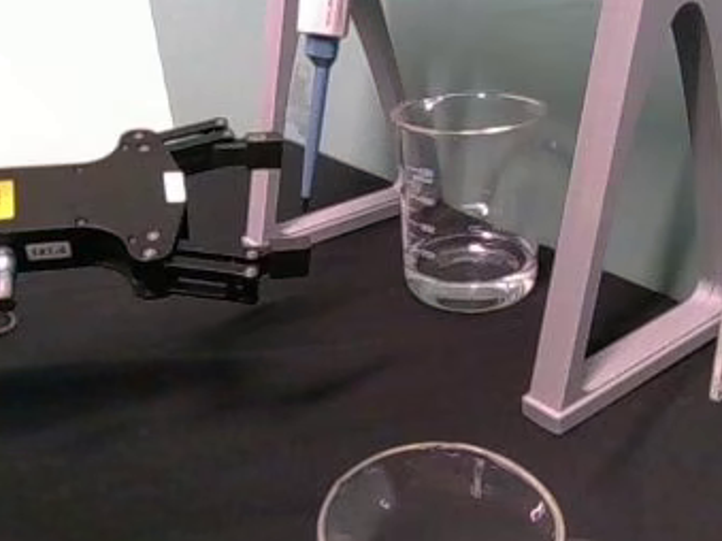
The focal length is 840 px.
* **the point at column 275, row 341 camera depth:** 50.2 centimetres
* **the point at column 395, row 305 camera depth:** 53.1 centimetres
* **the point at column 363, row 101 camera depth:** 73.0 centimetres
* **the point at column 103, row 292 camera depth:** 57.5 centimetres
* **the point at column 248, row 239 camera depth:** 61.4 centimetres
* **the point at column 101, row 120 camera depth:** 107.5 centimetres
